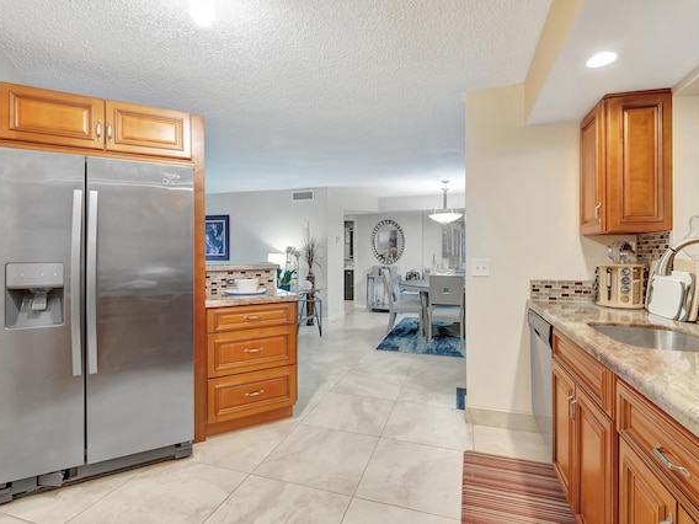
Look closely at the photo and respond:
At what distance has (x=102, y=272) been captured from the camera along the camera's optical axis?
72.0 inches

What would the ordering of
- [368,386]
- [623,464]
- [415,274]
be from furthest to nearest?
[415,274] → [368,386] → [623,464]

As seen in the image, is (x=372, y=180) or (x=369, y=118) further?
(x=372, y=180)

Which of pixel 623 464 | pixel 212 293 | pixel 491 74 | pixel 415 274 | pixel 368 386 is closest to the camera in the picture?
pixel 623 464

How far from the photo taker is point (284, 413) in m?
2.52

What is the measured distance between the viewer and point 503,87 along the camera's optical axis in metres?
2.31

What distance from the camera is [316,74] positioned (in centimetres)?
221

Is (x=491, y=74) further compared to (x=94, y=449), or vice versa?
(x=491, y=74)

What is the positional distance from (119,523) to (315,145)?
10.8ft

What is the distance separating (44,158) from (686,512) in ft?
8.69

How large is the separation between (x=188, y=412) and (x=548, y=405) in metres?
2.07

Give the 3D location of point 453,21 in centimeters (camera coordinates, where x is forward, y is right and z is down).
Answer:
(169, 52, -121)

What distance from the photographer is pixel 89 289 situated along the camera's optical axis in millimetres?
1793

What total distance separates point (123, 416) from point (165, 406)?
7.8 inches

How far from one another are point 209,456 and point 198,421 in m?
0.24

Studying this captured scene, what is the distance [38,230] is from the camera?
172 centimetres

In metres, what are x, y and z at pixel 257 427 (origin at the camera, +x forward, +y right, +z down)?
(2.40, -0.64, 1.16)

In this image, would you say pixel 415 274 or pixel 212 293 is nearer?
pixel 212 293

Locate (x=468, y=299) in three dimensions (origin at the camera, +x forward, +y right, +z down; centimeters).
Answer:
(243, 86, 27)

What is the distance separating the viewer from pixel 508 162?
231 centimetres

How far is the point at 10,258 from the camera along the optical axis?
1669 mm

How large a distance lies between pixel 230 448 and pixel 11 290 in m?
1.44

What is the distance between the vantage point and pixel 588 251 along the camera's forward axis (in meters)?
2.21
